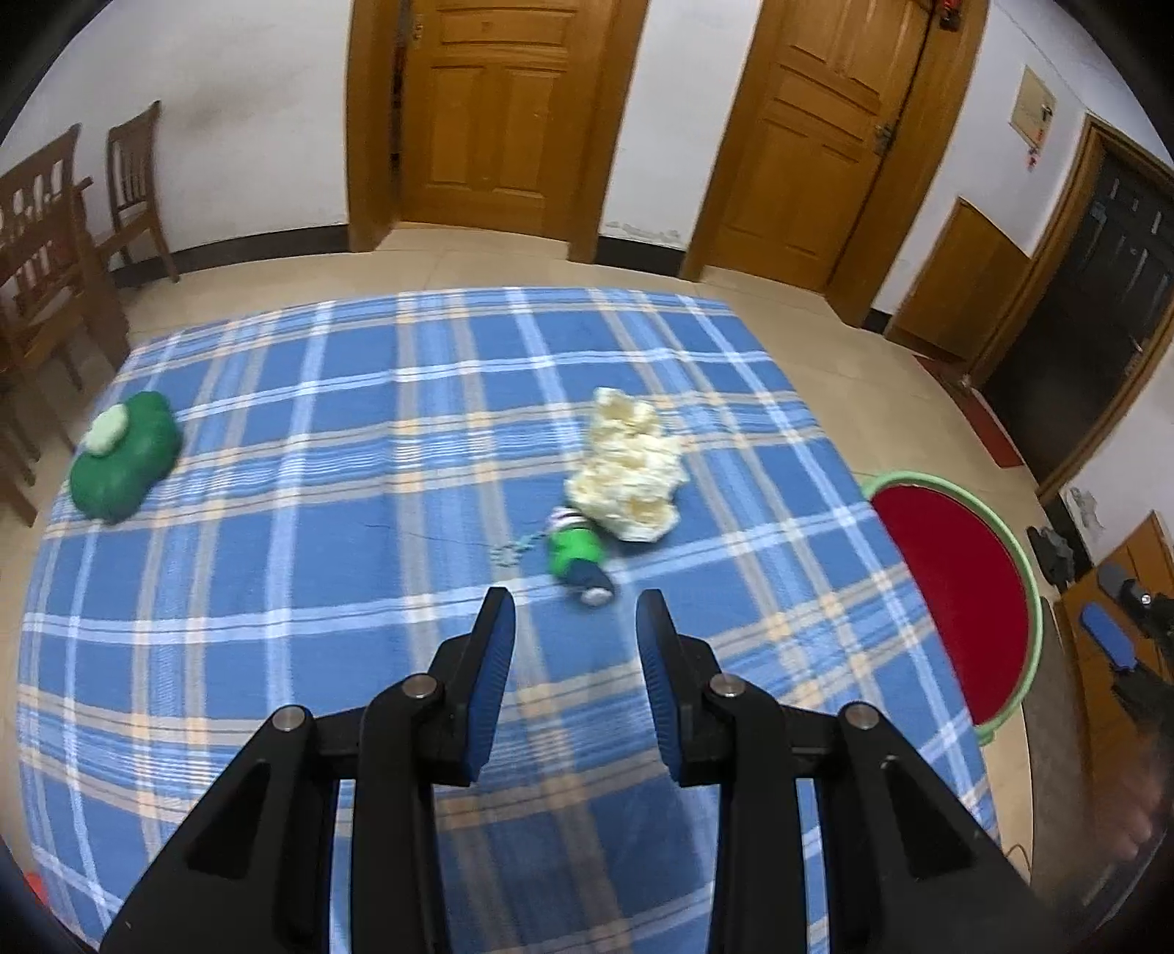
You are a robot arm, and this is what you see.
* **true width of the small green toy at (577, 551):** 2.3 centimetres
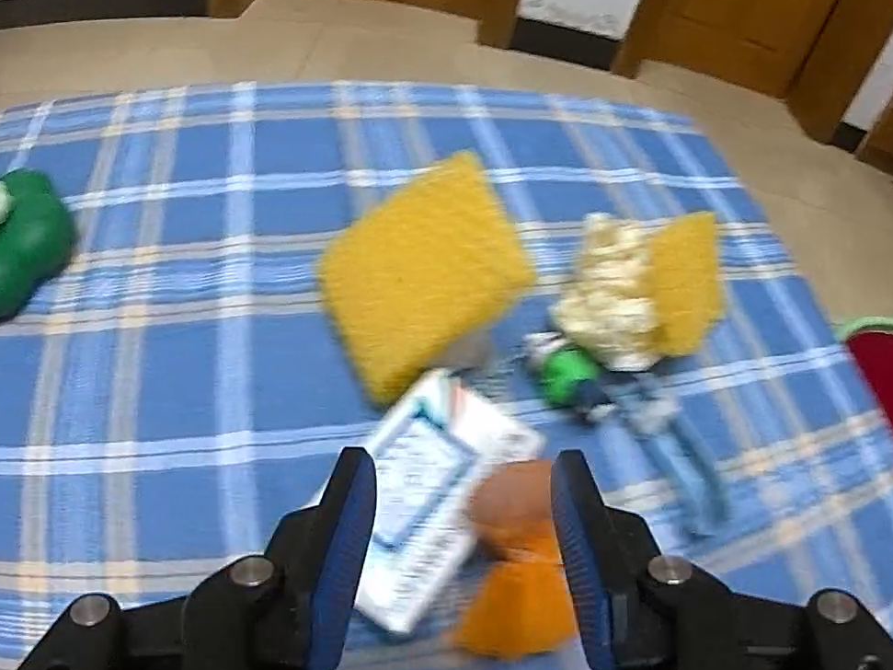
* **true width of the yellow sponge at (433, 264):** 7.8 centimetres
